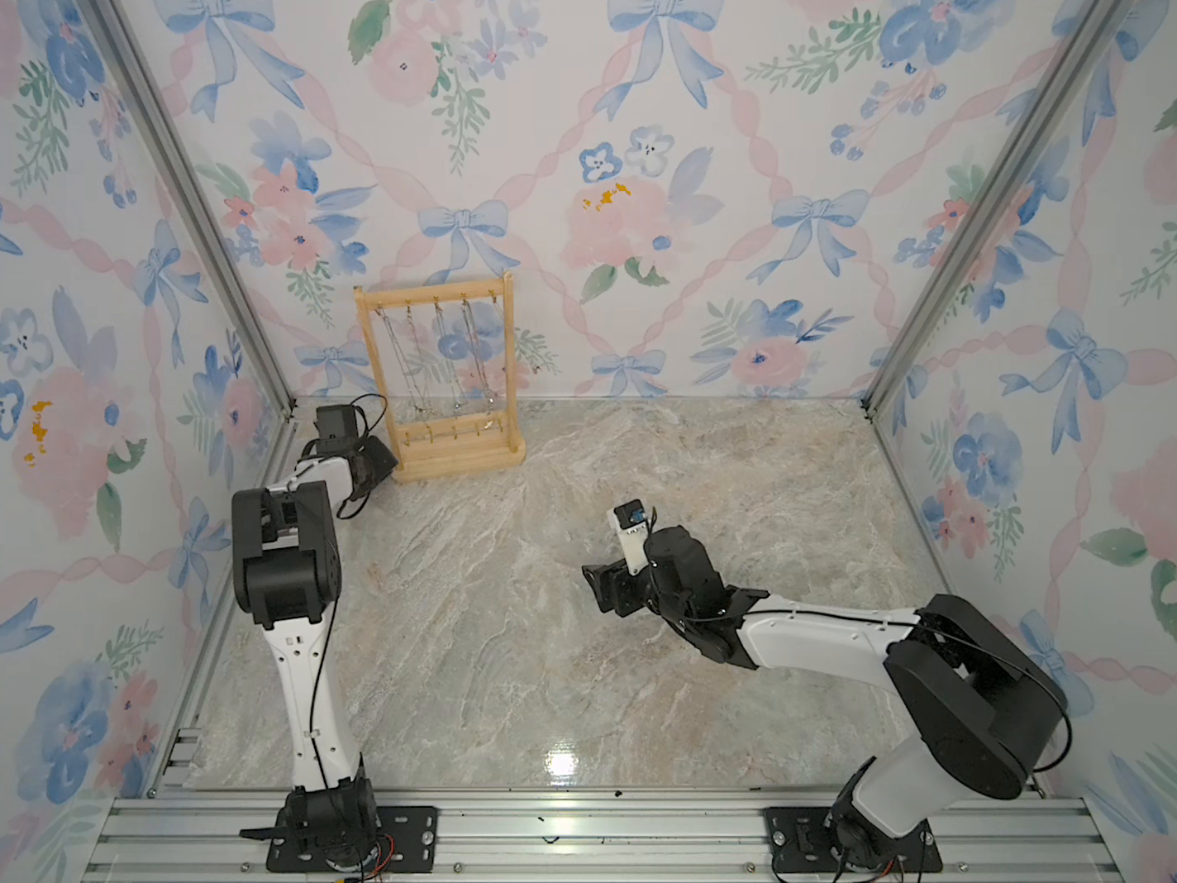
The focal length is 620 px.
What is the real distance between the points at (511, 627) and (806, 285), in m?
0.762
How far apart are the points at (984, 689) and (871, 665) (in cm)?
7.8
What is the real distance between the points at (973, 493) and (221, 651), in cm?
120.3
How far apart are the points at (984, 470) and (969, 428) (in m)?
0.076
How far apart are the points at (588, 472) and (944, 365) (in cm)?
64.4
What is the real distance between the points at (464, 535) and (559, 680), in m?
0.289
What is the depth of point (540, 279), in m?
1.063
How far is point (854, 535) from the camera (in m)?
1.045
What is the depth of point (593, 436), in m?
1.177
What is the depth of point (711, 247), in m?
1.016
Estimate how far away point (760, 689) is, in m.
0.881
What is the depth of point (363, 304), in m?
0.866
